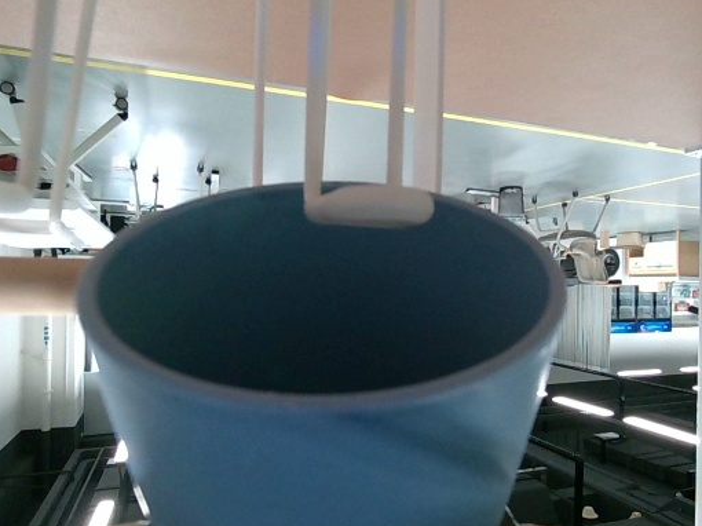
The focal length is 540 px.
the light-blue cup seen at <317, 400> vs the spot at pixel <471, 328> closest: the light-blue cup seen at <317, 400>
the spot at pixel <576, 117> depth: 50.4 cm
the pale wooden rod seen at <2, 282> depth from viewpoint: 11.5 cm
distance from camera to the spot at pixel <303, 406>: 6.4 cm
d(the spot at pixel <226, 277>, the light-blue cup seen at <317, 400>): 5.5 cm
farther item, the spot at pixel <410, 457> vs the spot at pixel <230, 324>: the spot at pixel <230, 324>
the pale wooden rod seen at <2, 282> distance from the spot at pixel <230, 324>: 4.8 cm
